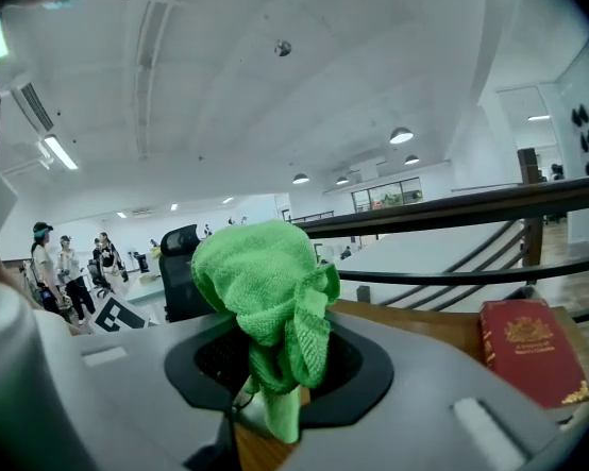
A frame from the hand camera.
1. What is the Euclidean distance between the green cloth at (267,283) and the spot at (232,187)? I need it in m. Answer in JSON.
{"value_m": 4.76}
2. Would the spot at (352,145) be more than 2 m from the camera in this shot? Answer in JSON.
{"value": true}
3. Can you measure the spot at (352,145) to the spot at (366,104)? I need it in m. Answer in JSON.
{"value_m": 1.83}
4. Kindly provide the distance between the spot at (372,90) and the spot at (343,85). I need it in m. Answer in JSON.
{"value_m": 0.69}
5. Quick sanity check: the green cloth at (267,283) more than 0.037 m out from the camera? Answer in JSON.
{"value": true}
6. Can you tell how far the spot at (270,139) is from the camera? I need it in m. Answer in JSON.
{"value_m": 3.91}
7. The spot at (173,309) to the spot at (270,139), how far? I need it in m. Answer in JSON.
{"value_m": 4.37}
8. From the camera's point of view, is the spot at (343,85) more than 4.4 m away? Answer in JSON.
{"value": false}
